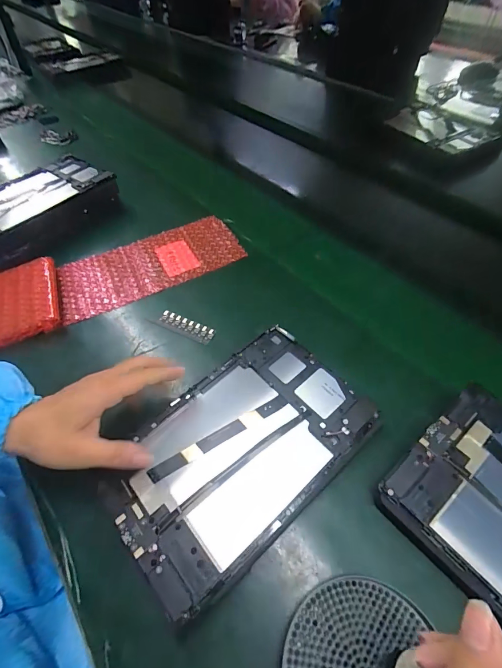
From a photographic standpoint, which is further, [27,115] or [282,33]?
[282,33]

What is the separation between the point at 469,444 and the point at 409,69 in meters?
1.017

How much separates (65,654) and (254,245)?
488mm

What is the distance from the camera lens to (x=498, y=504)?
273 millimetres

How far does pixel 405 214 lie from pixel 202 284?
1.431 ft

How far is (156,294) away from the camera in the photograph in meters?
0.464

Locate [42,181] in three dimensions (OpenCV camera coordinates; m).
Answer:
(-0.356, -0.261, 0.576)

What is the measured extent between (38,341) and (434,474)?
459 mm

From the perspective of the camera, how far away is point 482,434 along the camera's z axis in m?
0.305

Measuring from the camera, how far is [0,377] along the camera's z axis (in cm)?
30.0

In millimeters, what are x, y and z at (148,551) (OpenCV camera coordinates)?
(-80, 171, 265)

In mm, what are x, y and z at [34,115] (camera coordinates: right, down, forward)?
(-542, -547, 844)

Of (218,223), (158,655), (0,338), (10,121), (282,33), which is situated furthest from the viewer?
(282,33)

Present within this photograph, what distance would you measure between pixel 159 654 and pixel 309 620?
4.46 inches

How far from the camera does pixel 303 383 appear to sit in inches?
13.48

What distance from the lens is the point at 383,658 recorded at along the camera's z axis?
0.779ft

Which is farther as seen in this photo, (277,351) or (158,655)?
(277,351)

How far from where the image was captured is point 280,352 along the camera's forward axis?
0.366m

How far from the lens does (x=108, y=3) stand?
1.986 metres

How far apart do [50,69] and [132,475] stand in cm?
136.9

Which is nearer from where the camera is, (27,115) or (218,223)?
(218,223)

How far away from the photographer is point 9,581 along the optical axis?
0.277 meters

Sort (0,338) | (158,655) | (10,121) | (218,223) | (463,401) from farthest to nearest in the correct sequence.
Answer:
(10,121), (218,223), (0,338), (463,401), (158,655)
